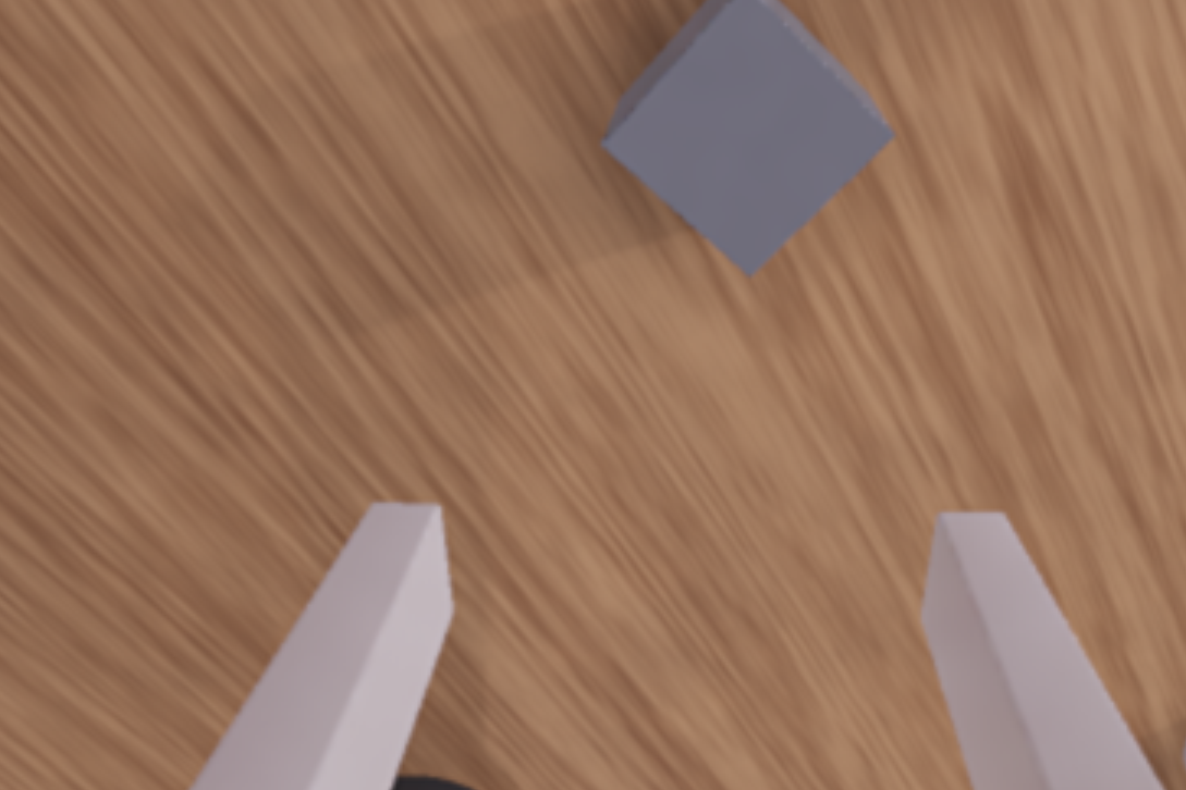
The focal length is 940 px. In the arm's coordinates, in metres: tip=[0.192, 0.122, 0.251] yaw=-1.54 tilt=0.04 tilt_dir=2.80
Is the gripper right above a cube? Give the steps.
Cube: at (746, 122)
Going straight down, the gripper lands at: (705, 182)
Error right in the image: about 0.011 m
Error up in the image: about 0.017 m
Image right, in the arm's axes = (cos(yaw), sin(yaw)) = (cos(-1.54), sin(-1.54)) = (0.031, -1.000)
Image up, in the arm's axes = (-sin(yaw), cos(yaw)) = (1.000, 0.031)
Move = error right * image right + error up * image up = 0.011 * (0.031, -1.000) + 0.017 * (1.000, 0.031) = (0.017, -0.010) m
Goal = tip + move = (0.192, 0.122) + (0.017, -0.010) = (0.209, 0.112) m
Distance to move = sqrt(0.017^2 + (-0.010)^2) = 0.01972 m
Lined up (within 0.02 m)? 0.01972 < 0.02, so yes
